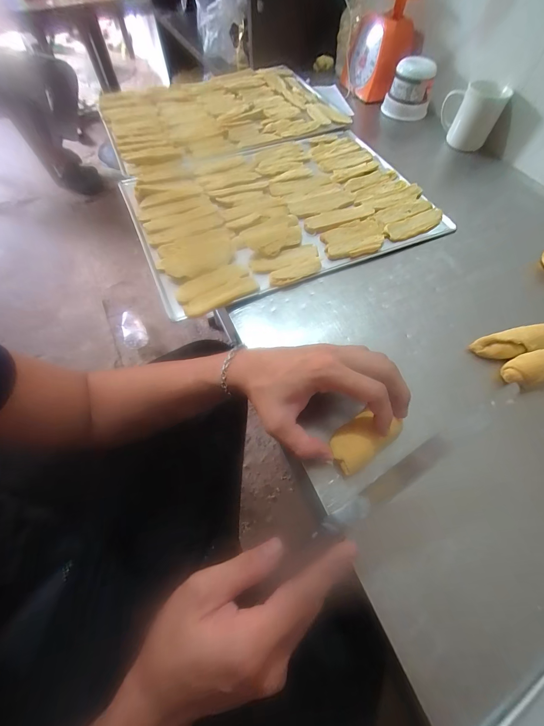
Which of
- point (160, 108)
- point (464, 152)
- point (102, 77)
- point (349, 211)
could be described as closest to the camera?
point (349, 211)

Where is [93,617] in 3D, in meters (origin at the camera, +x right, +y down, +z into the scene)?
(-0.198, 0.283, 0.345)

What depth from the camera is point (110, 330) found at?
1294 millimetres

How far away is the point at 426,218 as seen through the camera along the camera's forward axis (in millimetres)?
487

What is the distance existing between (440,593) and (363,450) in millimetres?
128

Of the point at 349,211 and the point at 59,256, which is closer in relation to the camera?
the point at 349,211

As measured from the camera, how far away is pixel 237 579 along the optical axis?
0.224 m

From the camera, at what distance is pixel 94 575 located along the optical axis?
0.363 meters

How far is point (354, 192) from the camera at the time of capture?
51.5 cm

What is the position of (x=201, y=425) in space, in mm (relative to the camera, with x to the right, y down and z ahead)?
(-99, 87, 433)

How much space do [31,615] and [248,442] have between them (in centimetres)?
76.6

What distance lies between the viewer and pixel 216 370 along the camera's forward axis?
32.5 cm

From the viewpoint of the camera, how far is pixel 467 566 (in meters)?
0.270

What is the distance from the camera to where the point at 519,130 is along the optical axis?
52.5 centimetres

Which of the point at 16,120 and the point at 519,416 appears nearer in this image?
the point at 519,416

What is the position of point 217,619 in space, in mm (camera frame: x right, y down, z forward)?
(-36, 169, 205)

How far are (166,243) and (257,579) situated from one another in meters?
0.416

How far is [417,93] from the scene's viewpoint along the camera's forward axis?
2.021 feet

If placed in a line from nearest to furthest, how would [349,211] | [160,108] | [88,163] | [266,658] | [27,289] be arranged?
[266,658] → [349,211] → [160,108] → [27,289] → [88,163]

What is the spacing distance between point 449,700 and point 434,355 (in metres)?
0.300

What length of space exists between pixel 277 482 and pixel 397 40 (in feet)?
3.689

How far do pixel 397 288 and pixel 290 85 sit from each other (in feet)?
1.857

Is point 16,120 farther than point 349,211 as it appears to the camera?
Yes
